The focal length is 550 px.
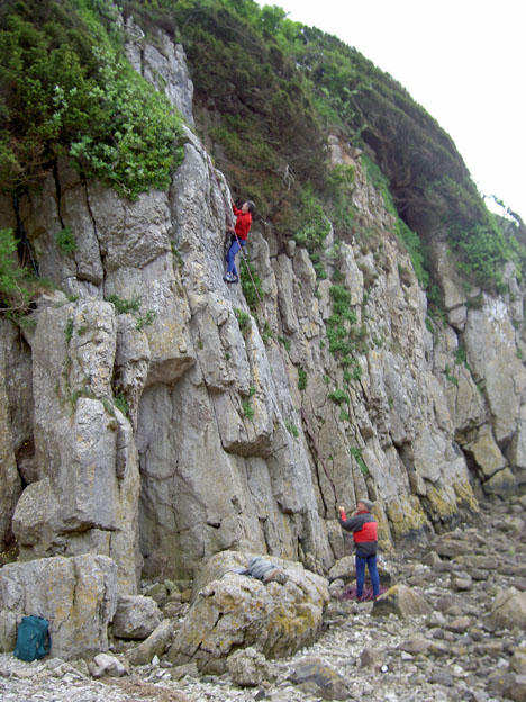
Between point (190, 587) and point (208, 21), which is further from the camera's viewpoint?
point (208, 21)

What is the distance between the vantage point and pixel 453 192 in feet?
85.1

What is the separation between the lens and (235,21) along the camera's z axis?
19125mm

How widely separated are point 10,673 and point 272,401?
307 inches

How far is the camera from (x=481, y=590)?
1173 centimetres

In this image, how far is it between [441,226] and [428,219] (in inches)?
26.7

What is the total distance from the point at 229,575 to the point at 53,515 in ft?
9.76

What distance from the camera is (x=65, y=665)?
6.97 meters

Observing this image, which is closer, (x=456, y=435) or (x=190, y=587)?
(x=190, y=587)

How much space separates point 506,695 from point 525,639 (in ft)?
6.54

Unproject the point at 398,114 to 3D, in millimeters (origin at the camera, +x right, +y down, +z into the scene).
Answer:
(6473, -11307, 26219)

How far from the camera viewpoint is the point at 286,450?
504 inches

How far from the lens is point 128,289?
1190cm

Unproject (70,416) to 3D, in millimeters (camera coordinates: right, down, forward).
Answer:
(-3280, 1119, 9336)

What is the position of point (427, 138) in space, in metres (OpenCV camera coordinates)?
(7.89, -10.16, 26.30)

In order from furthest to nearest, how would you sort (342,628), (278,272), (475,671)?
(278,272)
(342,628)
(475,671)

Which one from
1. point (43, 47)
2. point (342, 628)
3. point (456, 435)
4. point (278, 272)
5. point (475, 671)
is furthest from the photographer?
point (456, 435)

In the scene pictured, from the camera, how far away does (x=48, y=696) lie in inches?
239

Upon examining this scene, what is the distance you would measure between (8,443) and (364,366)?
1094 centimetres

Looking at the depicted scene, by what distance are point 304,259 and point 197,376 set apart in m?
7.54

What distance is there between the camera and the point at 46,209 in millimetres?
12266

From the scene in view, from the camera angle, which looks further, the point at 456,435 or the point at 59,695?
the point at 456,435

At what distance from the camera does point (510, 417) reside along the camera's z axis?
2288 cm
